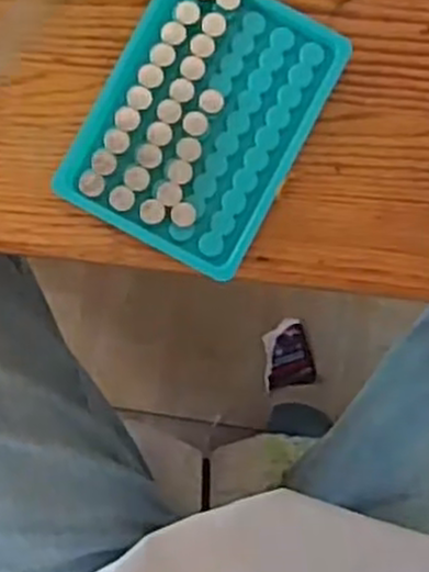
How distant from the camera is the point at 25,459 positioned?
479 millimetres

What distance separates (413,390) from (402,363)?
0.038 m

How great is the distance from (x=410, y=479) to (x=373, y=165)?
241 millimetres

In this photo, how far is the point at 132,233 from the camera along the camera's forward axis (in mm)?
389

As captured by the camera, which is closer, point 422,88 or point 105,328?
point 422,88

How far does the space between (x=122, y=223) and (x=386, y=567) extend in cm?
27.5

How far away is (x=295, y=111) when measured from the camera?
398mm

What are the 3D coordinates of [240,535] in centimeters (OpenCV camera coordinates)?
(1.5, 14.3, 46.8)

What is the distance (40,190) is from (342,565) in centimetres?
28.2

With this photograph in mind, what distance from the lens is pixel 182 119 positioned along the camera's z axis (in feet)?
1.275

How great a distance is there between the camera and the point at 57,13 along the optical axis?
402mm

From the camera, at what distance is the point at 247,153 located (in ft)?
1.298

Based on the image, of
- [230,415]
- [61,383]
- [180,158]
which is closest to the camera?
[180,158]

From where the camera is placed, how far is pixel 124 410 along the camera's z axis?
927mm

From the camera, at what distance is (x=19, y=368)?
486mm

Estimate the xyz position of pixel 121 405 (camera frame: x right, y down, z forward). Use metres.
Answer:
(-0.105, 0.135, 0.926)

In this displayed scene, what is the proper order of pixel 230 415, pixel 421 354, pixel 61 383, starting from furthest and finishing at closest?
1. pixel 230 415
2. pixel 421 354
3. pixel 61 383

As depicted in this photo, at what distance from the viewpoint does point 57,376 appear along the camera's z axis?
1.685 ft

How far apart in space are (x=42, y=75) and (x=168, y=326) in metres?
0.546

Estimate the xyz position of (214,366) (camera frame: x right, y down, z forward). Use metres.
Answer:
(0.000, 0.090, 0.921)

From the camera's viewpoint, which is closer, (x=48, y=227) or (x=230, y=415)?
(x=48, y=227)

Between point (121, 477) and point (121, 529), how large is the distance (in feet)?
0.106

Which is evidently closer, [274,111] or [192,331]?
[274,111]
